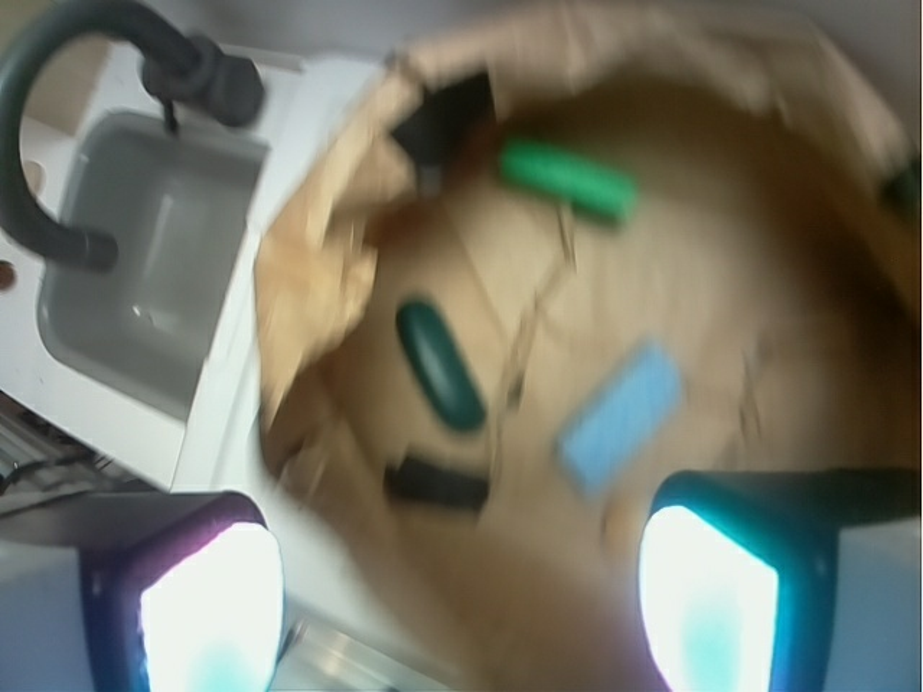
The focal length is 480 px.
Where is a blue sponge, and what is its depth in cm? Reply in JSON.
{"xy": [636, 402], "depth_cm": 22.5}
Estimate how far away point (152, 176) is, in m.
0.306
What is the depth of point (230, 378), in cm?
27.5
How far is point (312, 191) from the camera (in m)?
0.154
